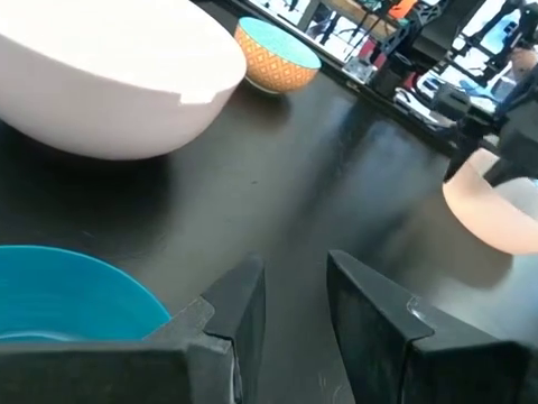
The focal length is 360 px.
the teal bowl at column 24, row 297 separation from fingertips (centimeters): 13.3
